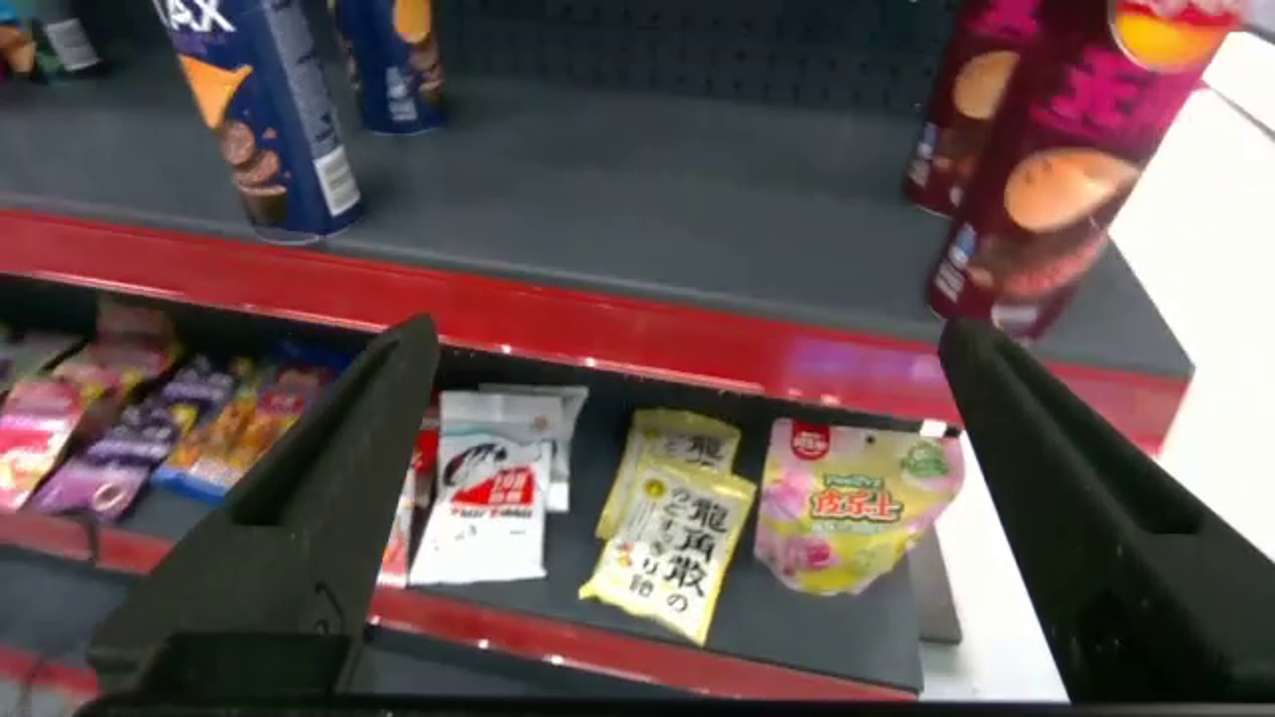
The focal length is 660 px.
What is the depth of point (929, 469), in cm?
57.3
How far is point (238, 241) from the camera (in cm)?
38.3
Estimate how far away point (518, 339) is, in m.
0.362
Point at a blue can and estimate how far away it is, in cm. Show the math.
Position in the image: (242, 38)
Opposite edges: (213, 130), (322, 83)
Apparent size = √((322 − 213)² + (130 − 83)²) = 119 px
Actual size ≈ 5.8 cm
Distance = focal length × actual size ÷ apparent size = 660 × 5.8 ÷ 119 = 32.2 cm
